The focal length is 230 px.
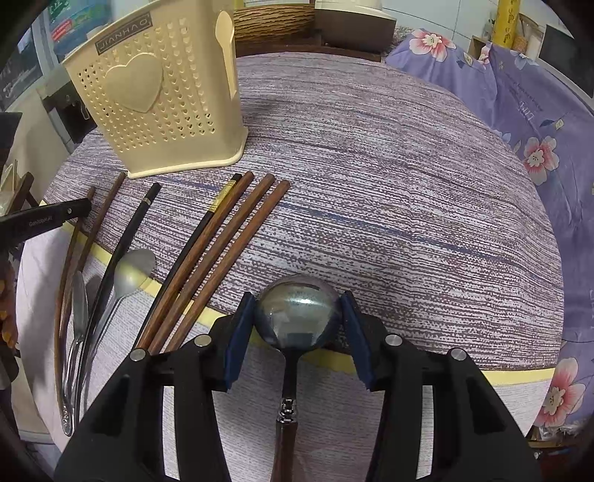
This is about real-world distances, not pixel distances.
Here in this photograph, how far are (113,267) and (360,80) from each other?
0.406 meters

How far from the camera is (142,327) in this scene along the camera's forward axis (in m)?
0.114

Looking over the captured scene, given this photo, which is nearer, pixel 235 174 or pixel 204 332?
pixel 204 332

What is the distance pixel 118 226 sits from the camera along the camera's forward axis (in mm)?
159

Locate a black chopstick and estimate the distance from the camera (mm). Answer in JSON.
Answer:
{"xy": [131, 230], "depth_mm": 150}

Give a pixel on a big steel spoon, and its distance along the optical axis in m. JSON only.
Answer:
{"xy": [297, 315], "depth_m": 0.100}

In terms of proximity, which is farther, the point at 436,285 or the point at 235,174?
the point at 235,174

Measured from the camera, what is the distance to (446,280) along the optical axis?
5.06 inches

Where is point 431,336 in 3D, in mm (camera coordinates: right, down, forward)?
(80, 58, 111)

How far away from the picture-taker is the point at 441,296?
12.3 centimetres

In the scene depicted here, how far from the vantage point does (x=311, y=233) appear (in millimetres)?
151

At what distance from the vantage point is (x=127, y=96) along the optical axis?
111 millimetres

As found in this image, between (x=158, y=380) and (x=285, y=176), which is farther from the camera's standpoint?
(x=285, y=176)

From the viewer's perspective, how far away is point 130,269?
0.131m

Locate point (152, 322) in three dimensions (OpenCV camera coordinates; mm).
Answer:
(-89, 51, 112)

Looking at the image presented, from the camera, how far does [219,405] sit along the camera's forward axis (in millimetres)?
95

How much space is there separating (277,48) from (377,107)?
49.1cm

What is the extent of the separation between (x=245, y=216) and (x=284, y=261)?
0.143ft

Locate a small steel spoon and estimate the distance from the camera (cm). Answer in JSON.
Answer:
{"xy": [130, 270], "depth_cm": 13.1}

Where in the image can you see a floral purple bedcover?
(534, 122)

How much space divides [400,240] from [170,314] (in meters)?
0.157
